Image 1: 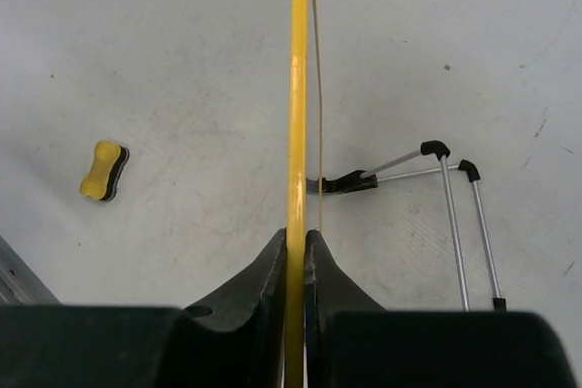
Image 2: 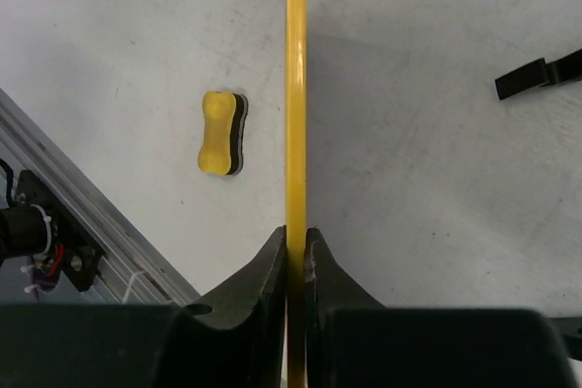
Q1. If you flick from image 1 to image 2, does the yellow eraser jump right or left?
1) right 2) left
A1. 1)

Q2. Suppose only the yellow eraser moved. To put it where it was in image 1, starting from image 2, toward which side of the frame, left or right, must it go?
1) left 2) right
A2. 1)

